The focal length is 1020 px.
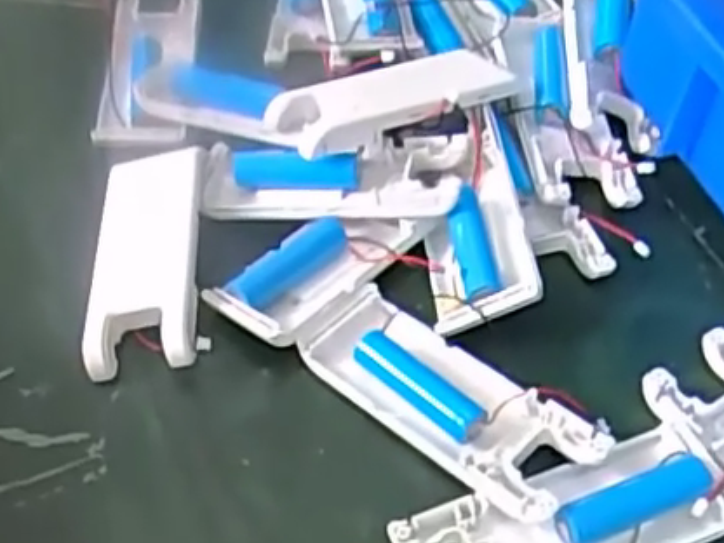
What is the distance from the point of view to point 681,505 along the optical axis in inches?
12.79

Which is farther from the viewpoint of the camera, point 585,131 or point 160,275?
point 585,131

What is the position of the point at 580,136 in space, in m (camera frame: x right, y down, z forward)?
(0.088, -0.054, 0.420)

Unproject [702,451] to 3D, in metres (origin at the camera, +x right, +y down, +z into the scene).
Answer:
(0.109, 0.058, 0.336)

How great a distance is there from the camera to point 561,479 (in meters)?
0.339

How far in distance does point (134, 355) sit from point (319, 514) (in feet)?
0.296

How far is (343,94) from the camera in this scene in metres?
0.411

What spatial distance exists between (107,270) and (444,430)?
13.4cm

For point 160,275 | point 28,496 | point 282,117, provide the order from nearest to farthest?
point 28,496
point 160,275
point 282,117

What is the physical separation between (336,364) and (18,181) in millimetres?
165

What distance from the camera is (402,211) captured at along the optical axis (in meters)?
0.385

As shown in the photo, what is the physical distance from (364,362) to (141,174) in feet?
0.399

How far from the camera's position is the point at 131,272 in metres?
0.367

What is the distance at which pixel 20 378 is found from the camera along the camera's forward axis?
35.8 cm

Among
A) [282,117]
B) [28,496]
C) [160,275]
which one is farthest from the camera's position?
[282,117]

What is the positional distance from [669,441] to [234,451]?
0.143 m

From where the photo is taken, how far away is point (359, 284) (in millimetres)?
375

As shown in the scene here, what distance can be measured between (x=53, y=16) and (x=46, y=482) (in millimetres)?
261

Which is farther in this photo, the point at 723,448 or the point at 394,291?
the point at 394,291

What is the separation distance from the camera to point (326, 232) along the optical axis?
0.383 m

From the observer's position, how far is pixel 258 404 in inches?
13.95

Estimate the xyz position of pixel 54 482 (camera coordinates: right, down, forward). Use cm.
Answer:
(-10.1, 7.0, 33.2)
